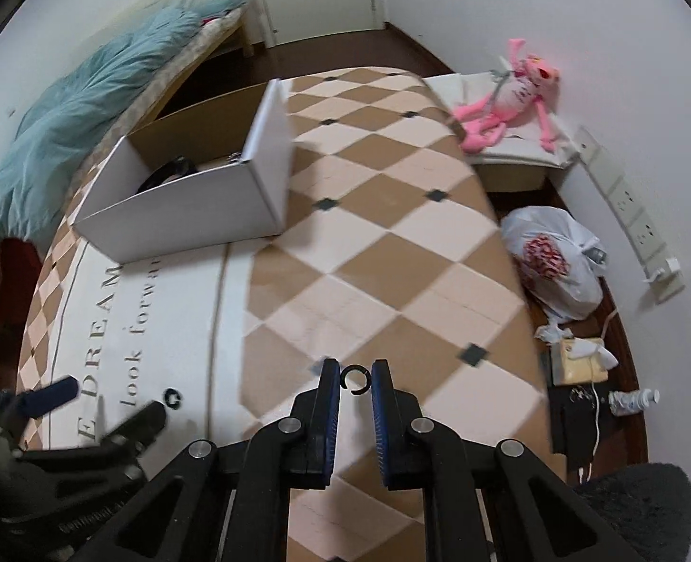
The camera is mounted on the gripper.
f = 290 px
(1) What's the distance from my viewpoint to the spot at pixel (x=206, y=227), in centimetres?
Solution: 19.2 cm
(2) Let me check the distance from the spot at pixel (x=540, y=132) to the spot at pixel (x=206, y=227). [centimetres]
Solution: 81.7 cm
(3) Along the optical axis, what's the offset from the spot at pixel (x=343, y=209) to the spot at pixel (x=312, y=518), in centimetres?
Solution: -9.2 cm
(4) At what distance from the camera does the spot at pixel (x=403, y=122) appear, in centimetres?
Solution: 25.9 cm
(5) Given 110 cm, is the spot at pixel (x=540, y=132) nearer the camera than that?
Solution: yes
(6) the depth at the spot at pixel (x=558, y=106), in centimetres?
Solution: 51.5 cm
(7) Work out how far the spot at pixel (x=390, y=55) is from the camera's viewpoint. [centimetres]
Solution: 135.6 cm
